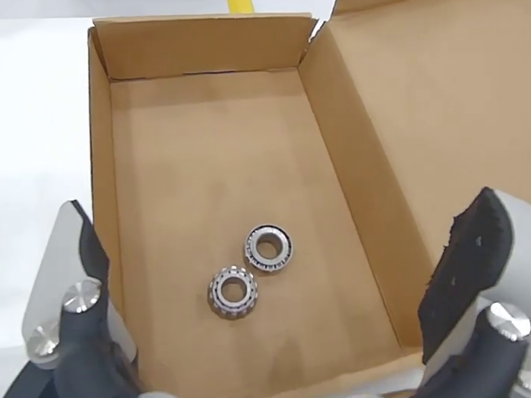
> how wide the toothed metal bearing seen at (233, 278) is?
1.4 in.
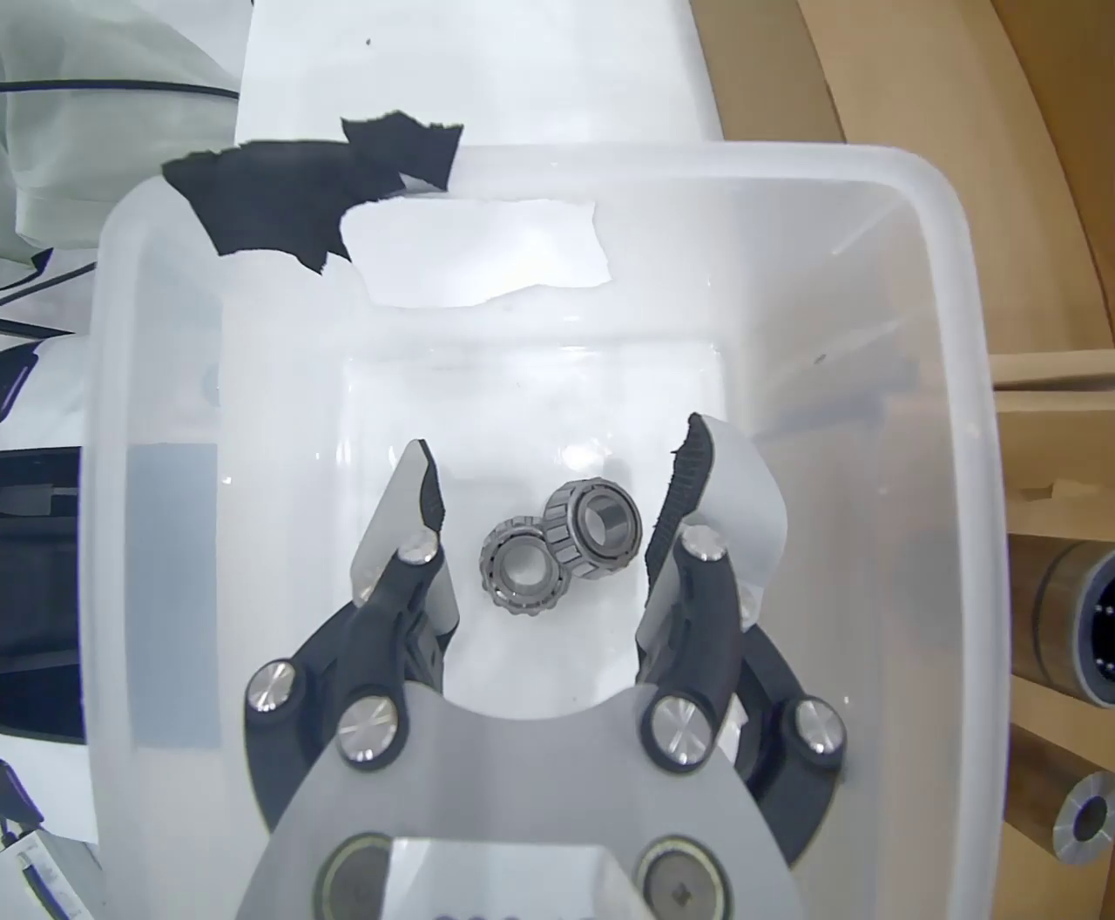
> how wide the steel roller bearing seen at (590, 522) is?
1.4 in.
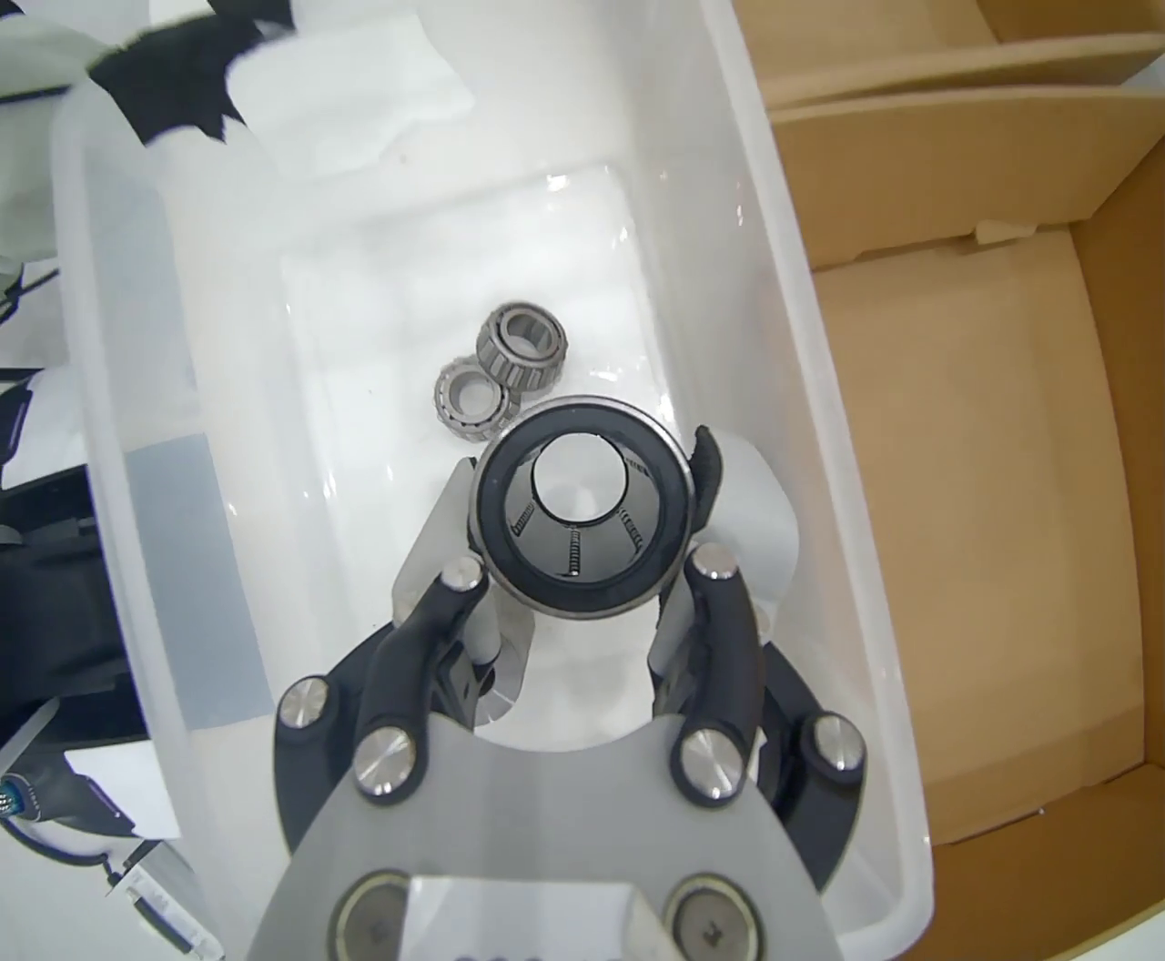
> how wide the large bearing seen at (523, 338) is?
1.4 in.
